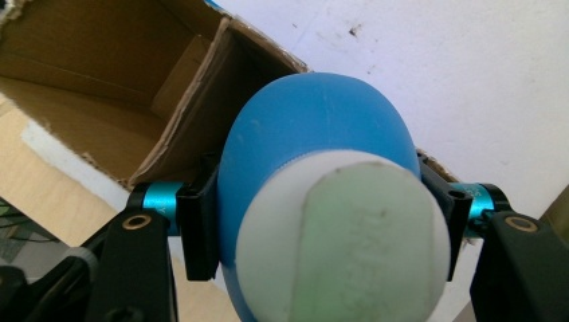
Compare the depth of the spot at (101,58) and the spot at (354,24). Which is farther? The spot at (354,24) sits farther back.
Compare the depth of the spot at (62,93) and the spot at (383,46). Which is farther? The spot at (383,46) sits farther back.
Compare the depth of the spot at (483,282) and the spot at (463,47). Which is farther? The spot at (463,47) sits farther back.
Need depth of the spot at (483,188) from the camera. 3.5 in from the camera.
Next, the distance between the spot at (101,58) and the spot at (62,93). 1.5 in or so.
